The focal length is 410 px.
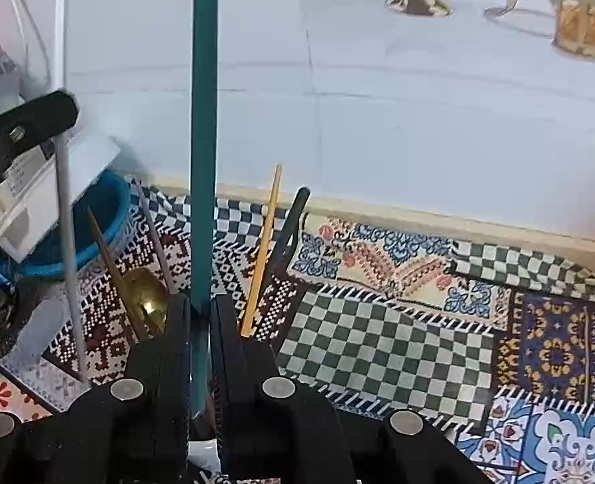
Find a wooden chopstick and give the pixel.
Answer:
(264, 247)

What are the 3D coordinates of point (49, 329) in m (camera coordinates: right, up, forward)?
(-0.273, -0.106, 0.397)

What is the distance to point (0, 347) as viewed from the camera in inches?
13.70

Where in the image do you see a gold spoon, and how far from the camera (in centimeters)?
(148,293), 26.4 centimeters

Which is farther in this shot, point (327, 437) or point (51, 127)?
point (51, 127)

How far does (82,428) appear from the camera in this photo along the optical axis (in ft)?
0.20

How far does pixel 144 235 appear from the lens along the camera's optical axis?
1.620ft

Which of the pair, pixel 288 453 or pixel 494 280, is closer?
pixel 288 453

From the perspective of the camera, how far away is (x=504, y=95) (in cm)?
30.7

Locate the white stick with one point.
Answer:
[62, 179]

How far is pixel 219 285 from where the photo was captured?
43.6 centimetres

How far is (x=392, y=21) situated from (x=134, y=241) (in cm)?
39.1

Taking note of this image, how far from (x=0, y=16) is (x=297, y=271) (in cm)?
49.0

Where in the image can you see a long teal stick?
(206,33)

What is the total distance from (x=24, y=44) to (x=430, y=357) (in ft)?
1.91

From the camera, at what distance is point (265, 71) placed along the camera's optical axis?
36.0 centimetres

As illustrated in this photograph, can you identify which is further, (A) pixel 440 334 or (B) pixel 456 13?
(A) pixel 440 334

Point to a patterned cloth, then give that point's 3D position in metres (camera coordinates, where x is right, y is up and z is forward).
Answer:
[404, 333], at (0.103, -0.085, 0.373)

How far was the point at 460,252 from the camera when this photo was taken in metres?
0.41

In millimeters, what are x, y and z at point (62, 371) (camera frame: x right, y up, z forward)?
(-236, -142, 363)

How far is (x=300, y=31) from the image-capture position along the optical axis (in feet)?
1.05

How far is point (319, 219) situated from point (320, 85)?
147mm
